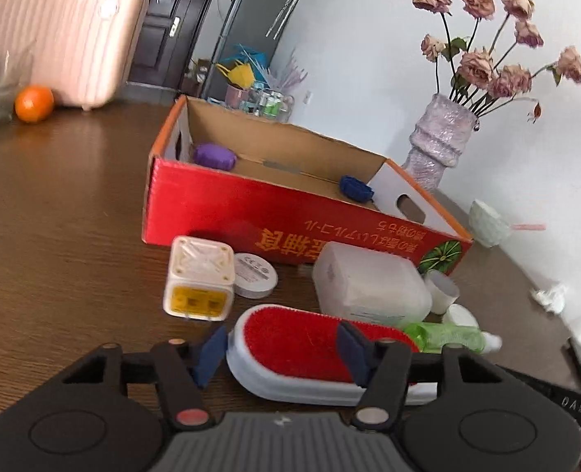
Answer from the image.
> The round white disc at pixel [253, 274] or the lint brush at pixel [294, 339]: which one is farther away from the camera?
the round white disc
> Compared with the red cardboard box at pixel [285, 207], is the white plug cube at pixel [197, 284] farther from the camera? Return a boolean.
false
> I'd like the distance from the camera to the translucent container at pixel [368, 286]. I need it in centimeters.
approximately 20.7 cm
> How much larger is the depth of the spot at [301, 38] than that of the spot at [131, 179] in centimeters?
approximately 178.0 cm
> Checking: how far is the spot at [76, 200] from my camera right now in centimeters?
approximately 21.3 cm
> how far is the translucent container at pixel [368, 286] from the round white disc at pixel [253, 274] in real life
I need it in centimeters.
approximately 8.0 cm
